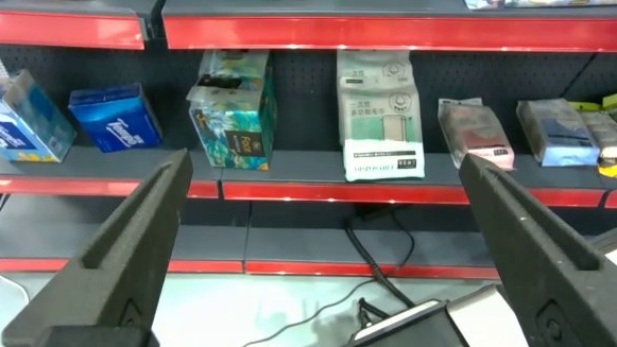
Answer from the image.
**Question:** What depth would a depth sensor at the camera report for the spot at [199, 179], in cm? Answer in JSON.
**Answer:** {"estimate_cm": 79.4}

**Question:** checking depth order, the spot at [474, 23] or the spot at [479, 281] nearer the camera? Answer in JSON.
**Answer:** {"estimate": "spot at [474, 23]"}

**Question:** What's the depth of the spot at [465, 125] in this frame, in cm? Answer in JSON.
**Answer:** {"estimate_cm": 81.8}

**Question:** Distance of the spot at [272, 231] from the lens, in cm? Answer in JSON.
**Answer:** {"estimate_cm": 110.2}

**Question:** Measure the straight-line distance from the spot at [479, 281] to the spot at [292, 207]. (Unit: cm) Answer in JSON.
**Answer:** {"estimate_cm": 66.1}

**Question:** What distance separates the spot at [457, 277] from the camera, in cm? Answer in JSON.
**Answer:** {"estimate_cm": 109.1}

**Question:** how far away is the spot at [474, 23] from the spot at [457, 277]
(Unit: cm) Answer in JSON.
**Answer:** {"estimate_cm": 87.1}

